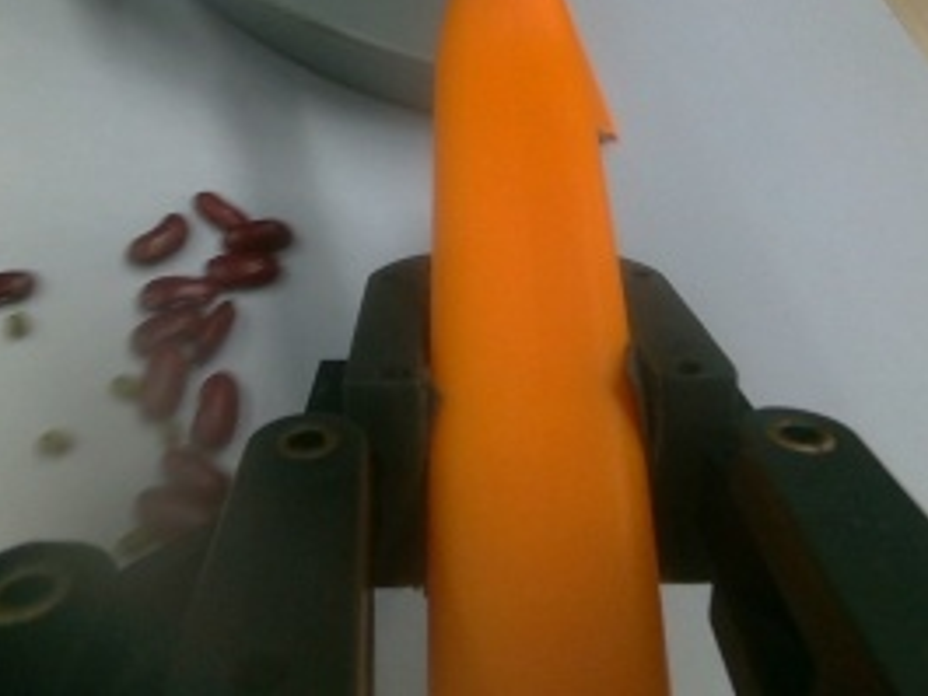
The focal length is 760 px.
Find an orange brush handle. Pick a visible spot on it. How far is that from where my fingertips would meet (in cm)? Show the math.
Where the fingertips would meet: pixel (503, 319), depth ≈ 11.2 cm
Orange brush handle: pixel (544, 603), depth ≈ 6.8 cm
Ahead = object depth − fingertip depth = 6.8 − 11.2 = -4.4 cm
Right of the fingertips ≈ 0.0 cm
Down from the fingertips ≈ 2.3 cm
Total distance = √(ahead² + right² + down²) = √((-4.4)² + 0.0² + 2.3²) = 5.0 cm
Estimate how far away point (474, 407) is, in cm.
7.9
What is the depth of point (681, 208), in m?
0.222
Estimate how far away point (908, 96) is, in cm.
28.7
